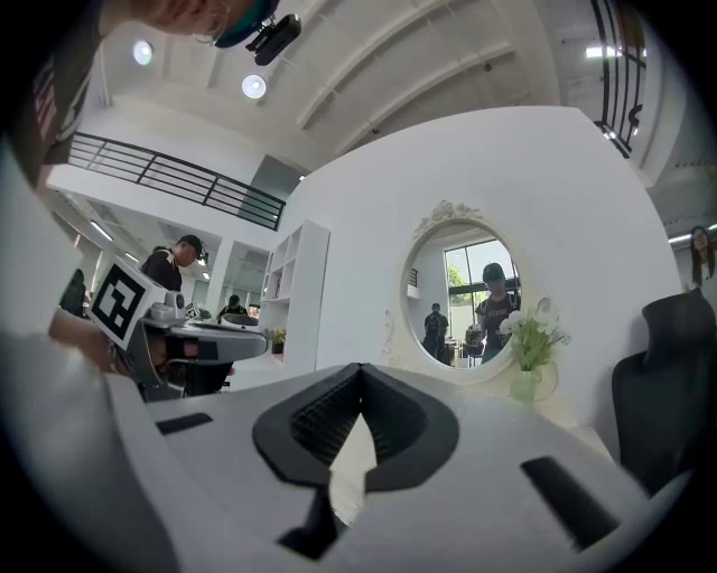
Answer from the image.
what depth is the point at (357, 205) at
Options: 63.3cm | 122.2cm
122.2cm
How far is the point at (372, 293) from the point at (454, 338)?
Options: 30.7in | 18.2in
18.2in
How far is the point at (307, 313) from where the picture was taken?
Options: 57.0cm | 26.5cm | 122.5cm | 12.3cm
122.5cm
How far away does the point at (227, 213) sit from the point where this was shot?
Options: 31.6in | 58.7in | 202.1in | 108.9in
108.9in
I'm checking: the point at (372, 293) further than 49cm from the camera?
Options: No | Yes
Yes
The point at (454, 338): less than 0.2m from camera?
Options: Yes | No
No
